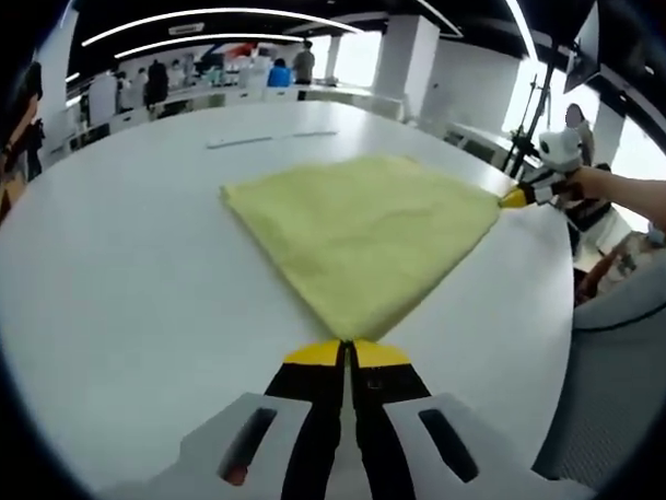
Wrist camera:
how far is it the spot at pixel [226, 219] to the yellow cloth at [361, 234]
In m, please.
about 0.127 metres
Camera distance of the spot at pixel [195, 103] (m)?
about 3.004 metres
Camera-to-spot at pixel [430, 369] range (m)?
about 0.119 metres
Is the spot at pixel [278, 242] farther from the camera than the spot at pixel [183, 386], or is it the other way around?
the spot at pixel [278, 242]
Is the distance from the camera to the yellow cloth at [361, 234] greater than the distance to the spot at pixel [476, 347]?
yep
